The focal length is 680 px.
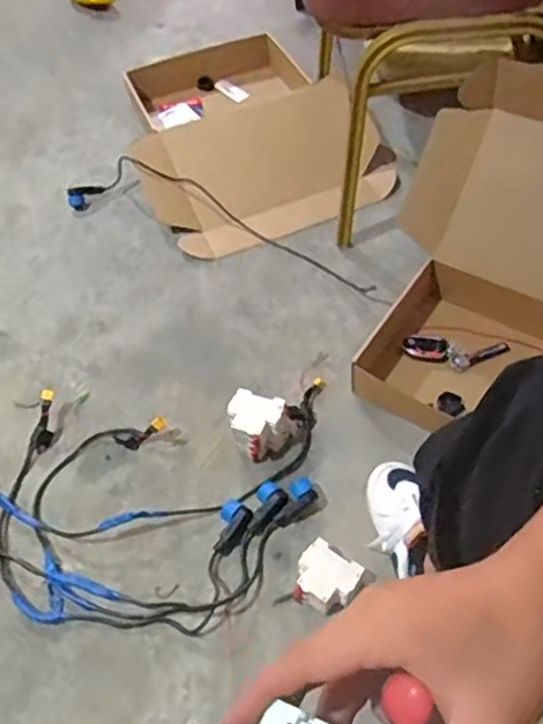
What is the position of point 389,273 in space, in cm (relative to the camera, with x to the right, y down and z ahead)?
(22.0, -16.4, 123.7)

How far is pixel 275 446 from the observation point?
3.315 ft

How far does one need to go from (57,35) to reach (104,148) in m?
0.586

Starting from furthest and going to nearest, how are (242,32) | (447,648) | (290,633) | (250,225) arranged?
(242,32)
(250,225)
(290,633)
(447,648)

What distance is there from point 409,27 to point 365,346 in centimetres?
49.6

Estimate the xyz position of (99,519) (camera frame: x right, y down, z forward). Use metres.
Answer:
(-0.238, 0.220, 0.980)

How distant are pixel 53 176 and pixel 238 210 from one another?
1.420 ft

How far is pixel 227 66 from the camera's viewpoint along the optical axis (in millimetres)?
1639

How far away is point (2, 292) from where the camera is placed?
4.163 ft

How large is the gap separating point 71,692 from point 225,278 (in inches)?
28.02

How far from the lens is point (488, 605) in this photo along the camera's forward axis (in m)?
0.281

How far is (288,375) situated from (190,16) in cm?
125.1

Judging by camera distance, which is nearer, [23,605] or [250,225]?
[23,605]

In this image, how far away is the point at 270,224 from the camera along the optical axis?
1.348 meters

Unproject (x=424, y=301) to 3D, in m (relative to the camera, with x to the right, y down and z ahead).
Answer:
(0.257, -0.101, 1.120)

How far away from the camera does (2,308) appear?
4.102ft

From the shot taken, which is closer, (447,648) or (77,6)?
(447,648)

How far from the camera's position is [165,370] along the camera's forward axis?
1.131m

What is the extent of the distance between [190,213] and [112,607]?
76.2cm

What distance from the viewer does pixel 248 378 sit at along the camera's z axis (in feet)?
3.676

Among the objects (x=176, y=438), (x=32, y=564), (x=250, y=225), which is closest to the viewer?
(x=32, y=564)

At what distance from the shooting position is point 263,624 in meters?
0.856
